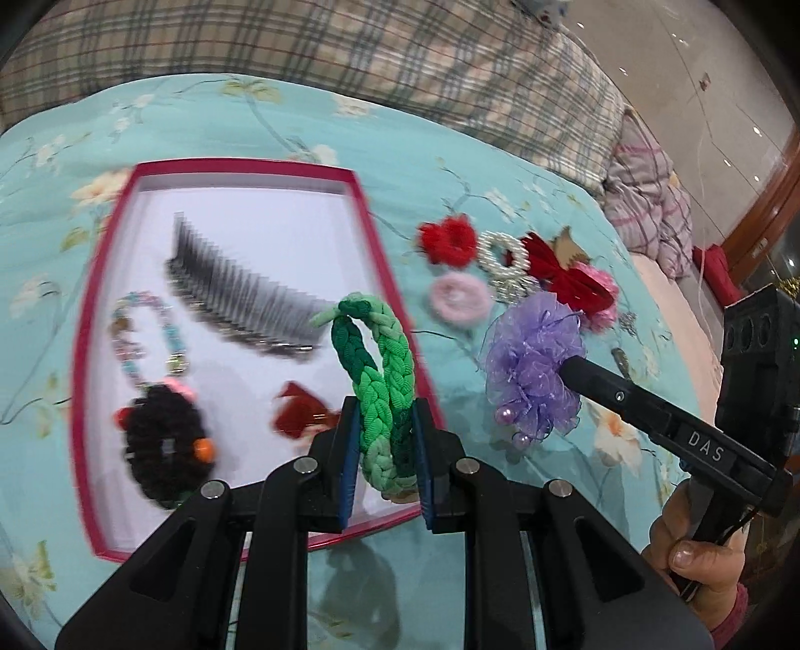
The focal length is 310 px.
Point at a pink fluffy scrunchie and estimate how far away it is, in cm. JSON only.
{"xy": [462, 301], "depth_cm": 23.2}
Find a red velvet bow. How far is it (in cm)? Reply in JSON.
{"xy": [304, 411], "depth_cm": 15.8}
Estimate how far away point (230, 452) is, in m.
0.145
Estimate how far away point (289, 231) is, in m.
0.235
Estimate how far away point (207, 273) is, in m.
0.168
